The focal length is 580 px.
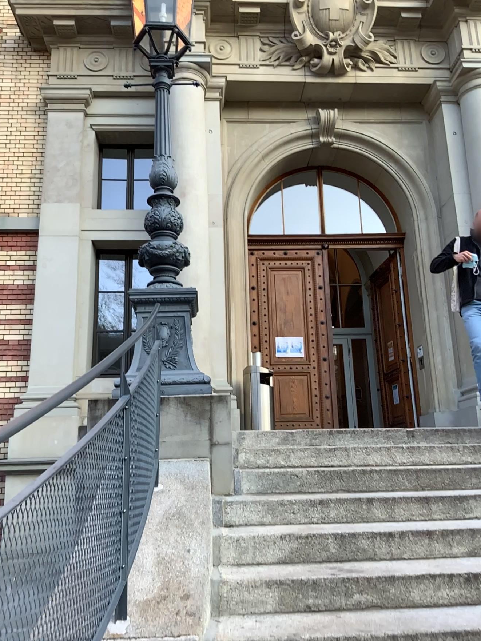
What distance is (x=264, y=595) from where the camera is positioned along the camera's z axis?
236cm

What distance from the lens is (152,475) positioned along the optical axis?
248 centimetres

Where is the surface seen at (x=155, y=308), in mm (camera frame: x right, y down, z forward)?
(-571, -80, 3887)

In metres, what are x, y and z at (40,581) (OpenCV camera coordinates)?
(-0.50, 0.66, 1.46)

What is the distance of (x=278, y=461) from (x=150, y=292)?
55.4 inches

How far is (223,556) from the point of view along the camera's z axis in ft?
8.68

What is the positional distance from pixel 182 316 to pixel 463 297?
2366 mm

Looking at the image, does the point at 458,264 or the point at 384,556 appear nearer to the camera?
the point at 384,556

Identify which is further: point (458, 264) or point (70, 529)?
point (458, 264)

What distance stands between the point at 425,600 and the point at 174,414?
173 centimetres

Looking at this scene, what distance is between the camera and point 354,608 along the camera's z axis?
7.47 ft

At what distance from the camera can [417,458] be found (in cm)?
370

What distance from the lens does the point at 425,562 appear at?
101 inches

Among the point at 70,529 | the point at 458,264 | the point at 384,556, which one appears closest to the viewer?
the point at 70,529

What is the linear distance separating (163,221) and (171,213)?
0.09 meters

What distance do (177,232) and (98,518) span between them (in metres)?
2.66

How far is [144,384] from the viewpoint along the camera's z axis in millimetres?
2393

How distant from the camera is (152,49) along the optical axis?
4615 millimetres

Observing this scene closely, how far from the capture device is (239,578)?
247cm

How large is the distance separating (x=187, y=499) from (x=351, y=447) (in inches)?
52.5

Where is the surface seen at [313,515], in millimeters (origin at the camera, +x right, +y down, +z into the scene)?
(380, 1016, 3008)

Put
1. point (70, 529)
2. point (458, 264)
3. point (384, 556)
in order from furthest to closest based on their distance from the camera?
1. point (458, 264)
2. point (384, 556)
3. point (70, 529)
